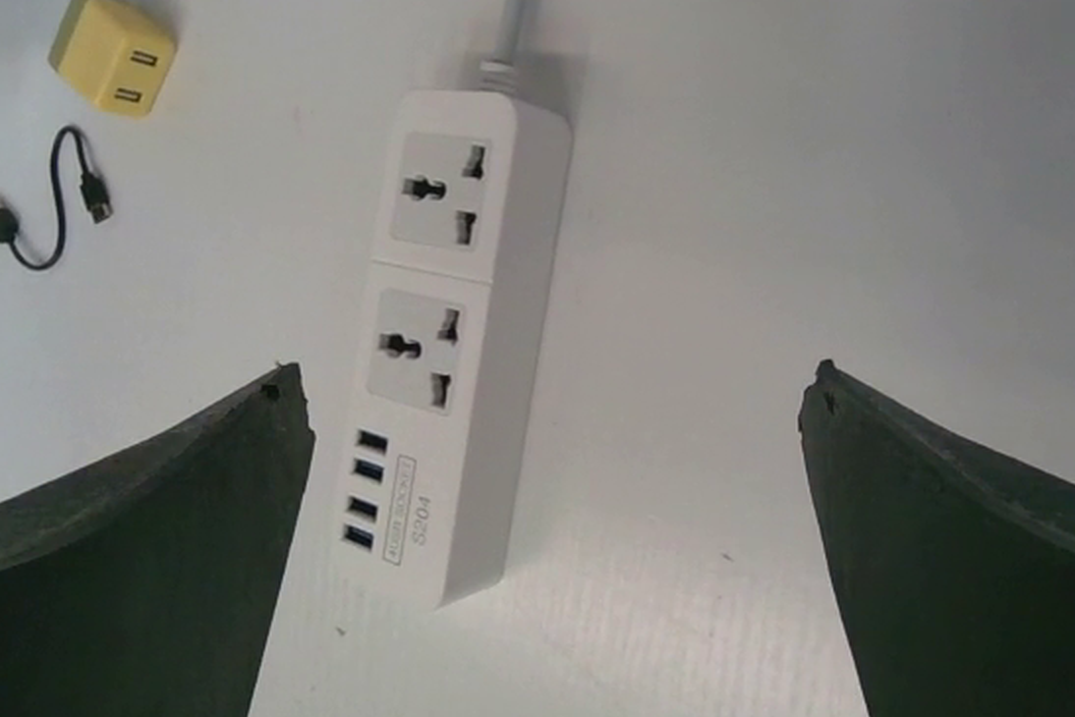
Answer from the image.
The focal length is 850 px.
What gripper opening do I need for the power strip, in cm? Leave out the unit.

5.6

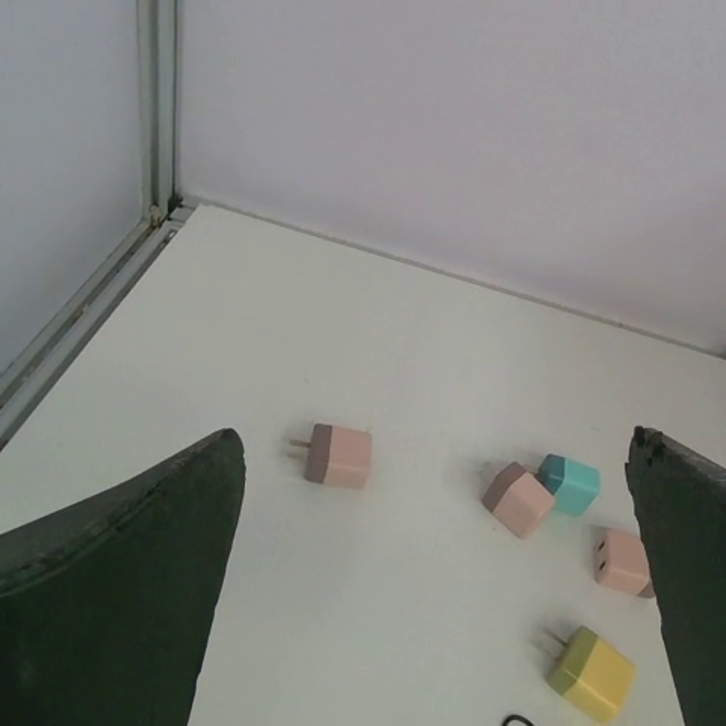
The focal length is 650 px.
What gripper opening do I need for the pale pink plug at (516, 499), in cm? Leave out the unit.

4.7

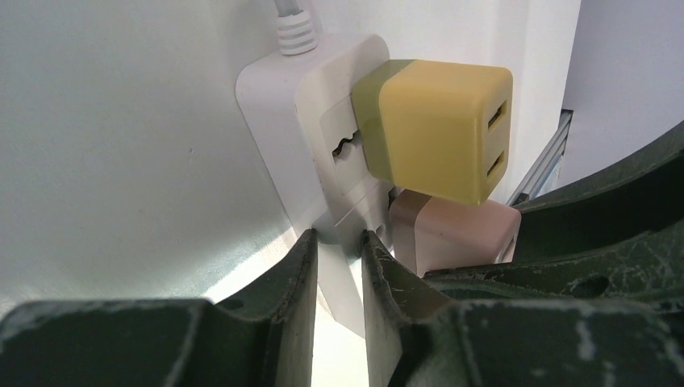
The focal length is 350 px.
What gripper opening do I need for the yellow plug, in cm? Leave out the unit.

4.9

